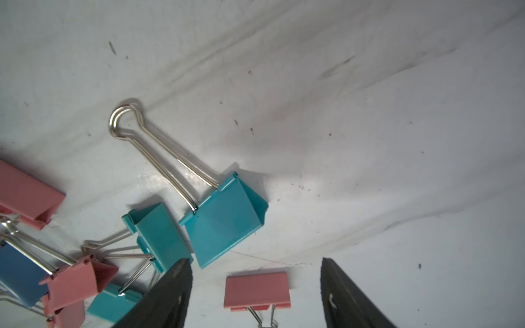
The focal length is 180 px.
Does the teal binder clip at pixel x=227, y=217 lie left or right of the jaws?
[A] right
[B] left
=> B
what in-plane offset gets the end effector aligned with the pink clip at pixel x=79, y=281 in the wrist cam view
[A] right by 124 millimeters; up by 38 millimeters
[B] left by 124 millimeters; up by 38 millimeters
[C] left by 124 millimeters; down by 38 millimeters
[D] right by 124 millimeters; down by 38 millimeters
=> C
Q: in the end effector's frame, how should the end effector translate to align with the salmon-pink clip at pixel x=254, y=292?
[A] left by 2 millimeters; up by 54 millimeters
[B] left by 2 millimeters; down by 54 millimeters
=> B
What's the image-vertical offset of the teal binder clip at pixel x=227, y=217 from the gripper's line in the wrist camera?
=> Up by 15 millimeters.
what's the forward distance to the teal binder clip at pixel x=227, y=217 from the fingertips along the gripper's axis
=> 19 millimeters.
